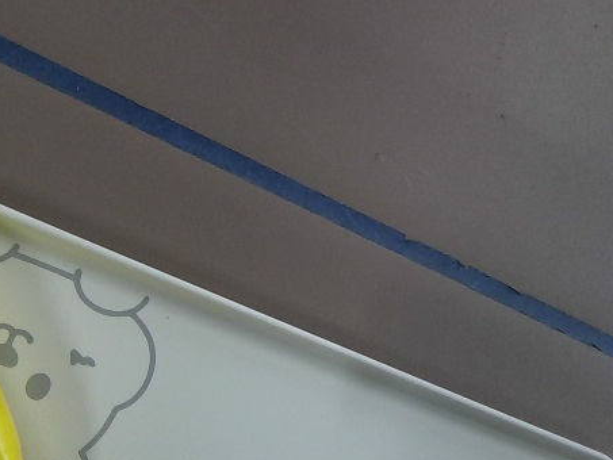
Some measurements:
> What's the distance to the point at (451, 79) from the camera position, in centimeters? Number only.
31.3
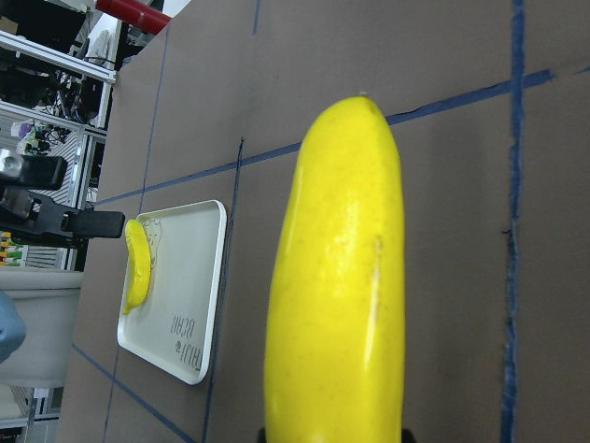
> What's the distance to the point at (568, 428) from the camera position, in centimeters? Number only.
26.3
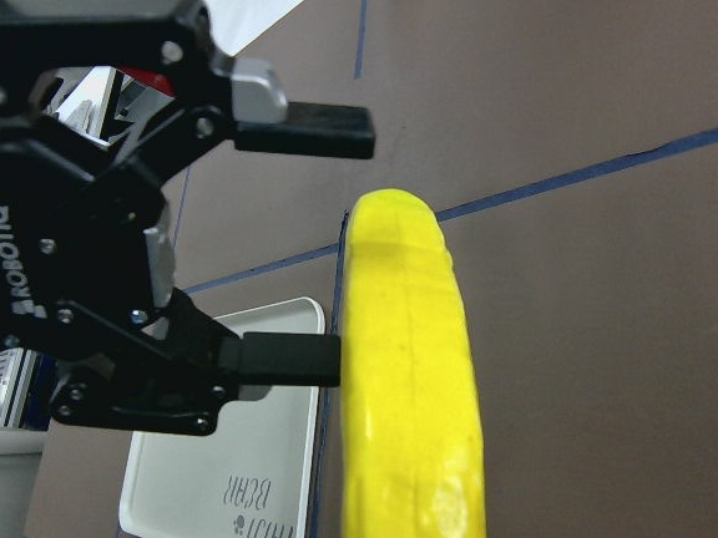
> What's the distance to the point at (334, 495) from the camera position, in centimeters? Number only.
50.3
